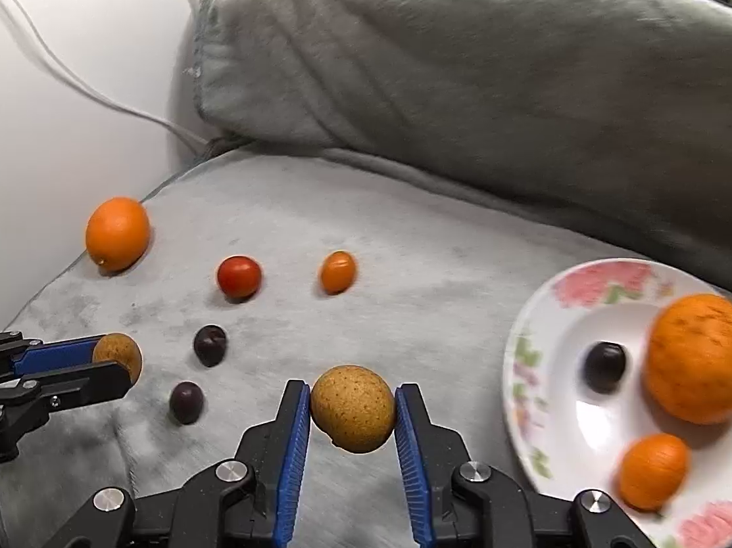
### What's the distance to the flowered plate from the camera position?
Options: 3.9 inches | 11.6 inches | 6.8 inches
6.8 inches

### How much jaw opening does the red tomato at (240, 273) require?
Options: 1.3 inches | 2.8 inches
1.3 inches

